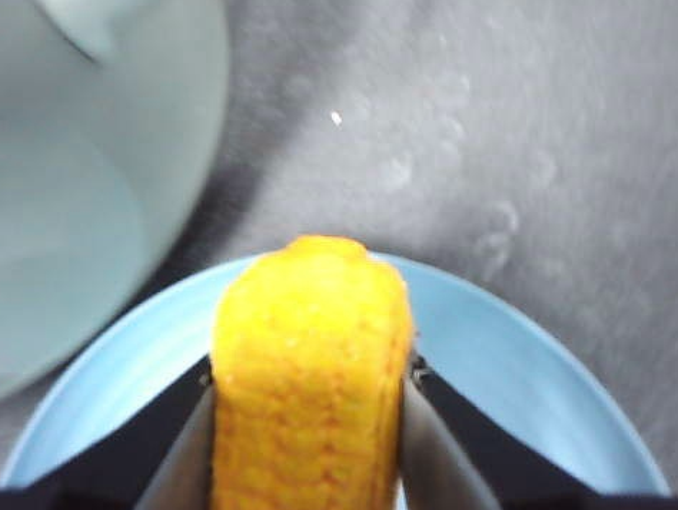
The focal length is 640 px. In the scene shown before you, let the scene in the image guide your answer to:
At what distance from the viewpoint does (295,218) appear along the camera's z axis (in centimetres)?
24.1

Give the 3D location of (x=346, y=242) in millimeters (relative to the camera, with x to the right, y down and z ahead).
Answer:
(2, -2, 125)

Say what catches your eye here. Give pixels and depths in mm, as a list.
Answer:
- steamer [10, 191]: 150 mm
- plate [527, 376]: 198 mm
- corn [306, 433]: 104 mm

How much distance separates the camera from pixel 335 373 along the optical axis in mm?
105

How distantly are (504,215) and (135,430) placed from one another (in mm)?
165

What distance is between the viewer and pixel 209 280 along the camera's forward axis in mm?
212

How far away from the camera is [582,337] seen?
21.0 cm

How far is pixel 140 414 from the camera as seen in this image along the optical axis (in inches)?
3.94

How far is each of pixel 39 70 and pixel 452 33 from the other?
0.548ft

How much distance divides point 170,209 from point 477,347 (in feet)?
0.35

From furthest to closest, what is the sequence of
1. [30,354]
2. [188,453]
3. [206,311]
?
[206,311], [30,354], [188,453]

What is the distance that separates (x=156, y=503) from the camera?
85 millimetres

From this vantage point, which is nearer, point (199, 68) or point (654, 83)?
point (199, 68)

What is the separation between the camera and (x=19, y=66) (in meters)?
0.14

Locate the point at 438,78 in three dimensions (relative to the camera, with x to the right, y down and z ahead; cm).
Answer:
(3.8, -6.9, 25.1)

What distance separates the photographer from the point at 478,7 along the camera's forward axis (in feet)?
0.85

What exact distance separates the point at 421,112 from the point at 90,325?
142 mm

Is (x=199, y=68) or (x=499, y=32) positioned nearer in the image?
(x=199, y=68)
